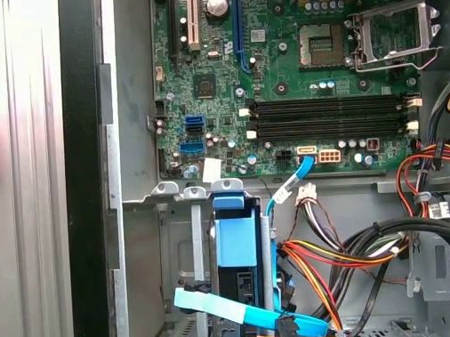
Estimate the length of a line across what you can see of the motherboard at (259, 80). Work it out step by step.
Physical size ≈ 25.1 cm
Opposite edges: (155, 82), (418, 78)
Size in pixels = sqrt((418 - 155)^2 + (82 - 78)^2) = 263 px
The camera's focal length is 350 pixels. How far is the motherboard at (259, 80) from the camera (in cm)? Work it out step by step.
Distance = focal length * physical size / size in pixels = 350 * 25.1 / 263 = 33.4 cm
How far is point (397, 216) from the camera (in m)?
0.34
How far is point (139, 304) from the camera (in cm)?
27.2
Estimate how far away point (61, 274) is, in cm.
37.1
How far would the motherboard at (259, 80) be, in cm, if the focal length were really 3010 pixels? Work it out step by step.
Distance = focal length * physical size / size in pixels = 3010 * 25.1 / 263 = 287.3 cm
